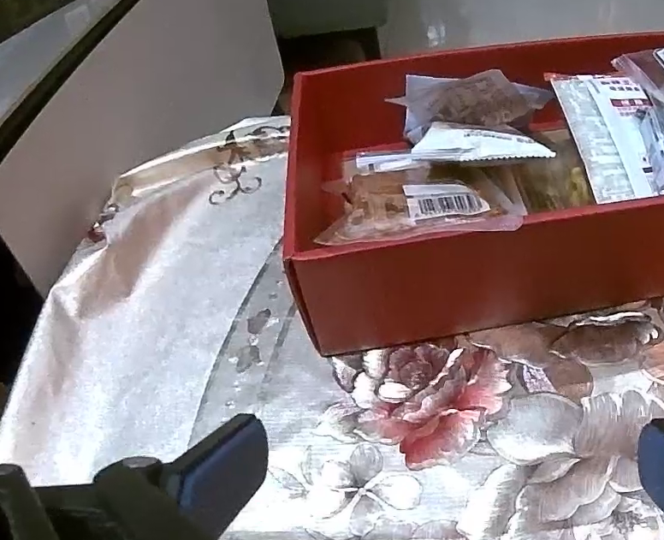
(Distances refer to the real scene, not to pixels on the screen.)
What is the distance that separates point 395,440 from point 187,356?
0.128 metres

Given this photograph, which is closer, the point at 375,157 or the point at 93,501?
the point at 93,501

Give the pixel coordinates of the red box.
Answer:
(557,272)

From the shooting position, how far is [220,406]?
1.041 feet

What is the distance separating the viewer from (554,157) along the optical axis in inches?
12.95

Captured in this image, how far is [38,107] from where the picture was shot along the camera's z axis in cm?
38.1

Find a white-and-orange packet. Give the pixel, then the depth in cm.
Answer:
[481, 145], 31.3 cm

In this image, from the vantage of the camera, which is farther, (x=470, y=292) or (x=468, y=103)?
(x=468, y=103)

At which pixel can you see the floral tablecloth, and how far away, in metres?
(532, 453), 0.263 metres

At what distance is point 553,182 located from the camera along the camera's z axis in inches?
12.57

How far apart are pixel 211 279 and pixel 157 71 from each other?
0.250m

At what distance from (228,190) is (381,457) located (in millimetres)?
241

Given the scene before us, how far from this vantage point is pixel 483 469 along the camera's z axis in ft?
0.864

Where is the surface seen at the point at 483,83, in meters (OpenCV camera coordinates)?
(0.080, -0.102, 0.329)

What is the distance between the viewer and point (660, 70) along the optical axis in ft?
0.938

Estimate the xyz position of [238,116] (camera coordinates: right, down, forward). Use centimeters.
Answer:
(-11.4, -17.9, 73.6)

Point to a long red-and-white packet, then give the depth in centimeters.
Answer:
(606, 135), 32.8 centimeters

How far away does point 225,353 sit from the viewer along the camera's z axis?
0.341m

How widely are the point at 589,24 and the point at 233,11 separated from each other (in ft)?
2.551

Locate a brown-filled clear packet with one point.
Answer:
[467,98]

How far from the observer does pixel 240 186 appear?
44.9 centimetres

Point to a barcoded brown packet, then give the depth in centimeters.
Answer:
[421,204], 28.5 centimeters

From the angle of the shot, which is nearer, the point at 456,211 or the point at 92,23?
the point at 456,211
